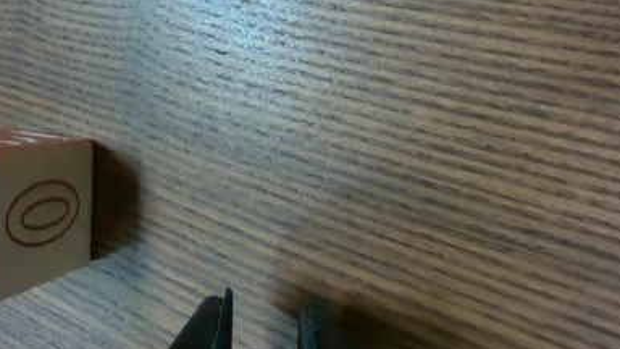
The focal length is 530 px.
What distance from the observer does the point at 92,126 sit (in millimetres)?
119

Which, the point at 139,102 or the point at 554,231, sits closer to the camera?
the point at 554,231

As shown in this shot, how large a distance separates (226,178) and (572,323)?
2.61 inches

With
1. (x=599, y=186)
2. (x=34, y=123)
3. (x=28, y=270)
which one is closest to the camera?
(x=599, y=186)

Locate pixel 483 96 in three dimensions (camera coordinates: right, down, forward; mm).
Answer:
(29, -13, 89)

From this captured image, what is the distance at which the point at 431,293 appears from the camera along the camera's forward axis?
0.318 ft

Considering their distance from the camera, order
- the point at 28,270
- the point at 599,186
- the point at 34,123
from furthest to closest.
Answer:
the point at 34,123, the point at 28,270, the point at 599,186

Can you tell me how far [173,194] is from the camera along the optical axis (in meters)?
0.114

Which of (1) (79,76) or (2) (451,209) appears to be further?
(1) (79,76)

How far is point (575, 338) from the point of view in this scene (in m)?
0.090

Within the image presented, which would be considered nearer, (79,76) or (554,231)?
(554,231)

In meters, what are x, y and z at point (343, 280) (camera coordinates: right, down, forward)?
(0.006, 0.020, 0.103)

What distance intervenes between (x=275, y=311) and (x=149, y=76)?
0.057m

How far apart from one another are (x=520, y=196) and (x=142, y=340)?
8.8 cm

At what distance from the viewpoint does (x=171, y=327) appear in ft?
0.389

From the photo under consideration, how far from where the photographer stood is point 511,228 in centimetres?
9.1

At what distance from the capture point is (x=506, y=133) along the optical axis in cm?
8.9

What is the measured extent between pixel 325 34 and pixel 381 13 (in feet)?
0.036

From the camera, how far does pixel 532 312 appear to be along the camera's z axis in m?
0.092

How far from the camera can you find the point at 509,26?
0.283 ft

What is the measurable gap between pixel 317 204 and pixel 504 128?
3.6cm

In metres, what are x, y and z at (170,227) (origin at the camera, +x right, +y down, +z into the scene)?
(-0.031, 0.012, 0.115)
